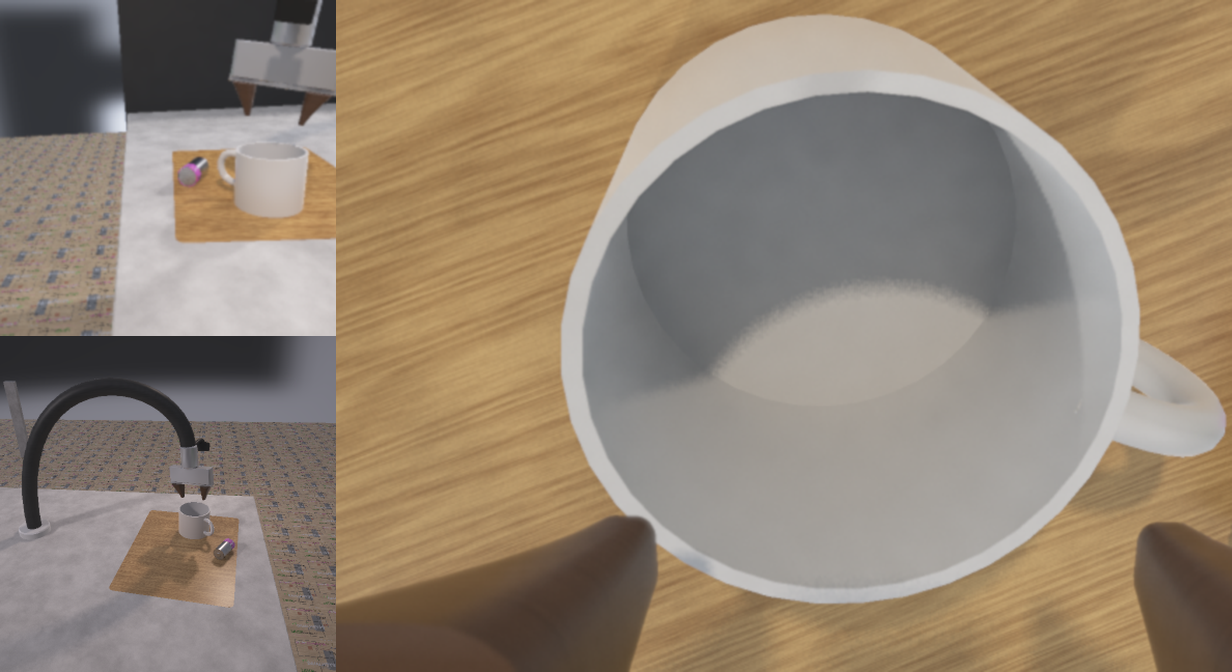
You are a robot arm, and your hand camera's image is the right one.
Input: Based on this wrist cam shot, is the mug at x=856, y=321 left of where the TCP is now?
Output: Yes.
